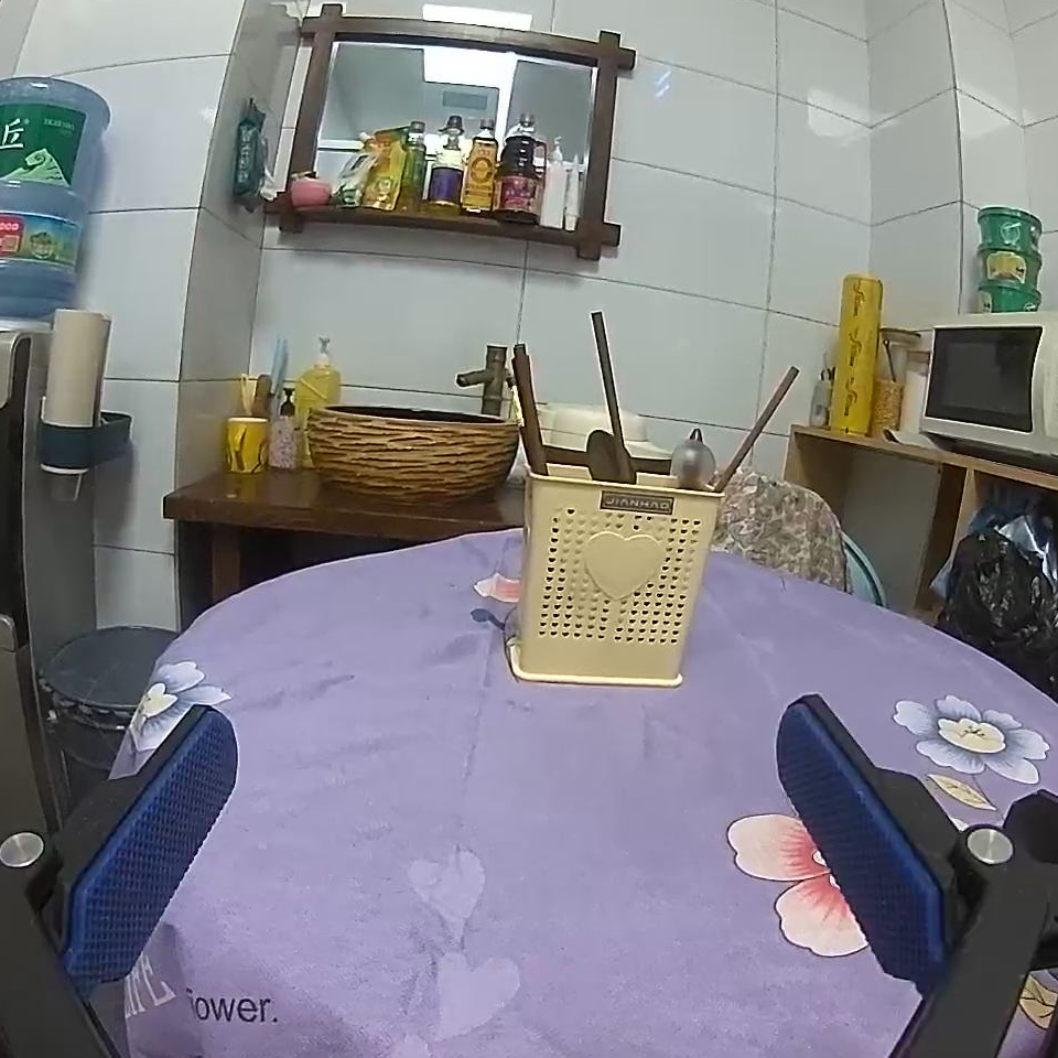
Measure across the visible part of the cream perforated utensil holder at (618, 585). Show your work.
Physical size ≈ 13.2 cm
Edges: (523, 569), (698, 589)
Apparent size = √((698 − 523)² + (589 − 569)²) = 176 px
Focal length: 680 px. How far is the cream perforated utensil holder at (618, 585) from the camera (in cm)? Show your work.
Distance = focal length × physical size / apparent size = 680 × 13.2 / 176 = 51.0 cm
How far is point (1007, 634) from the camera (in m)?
0.756
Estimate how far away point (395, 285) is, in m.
1.413
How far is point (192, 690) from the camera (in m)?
0.405
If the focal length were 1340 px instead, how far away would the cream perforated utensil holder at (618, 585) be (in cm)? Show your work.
Distance = focal length × physical size / apparent size = 1340 × 13.2 / 176 = 100.5 cm
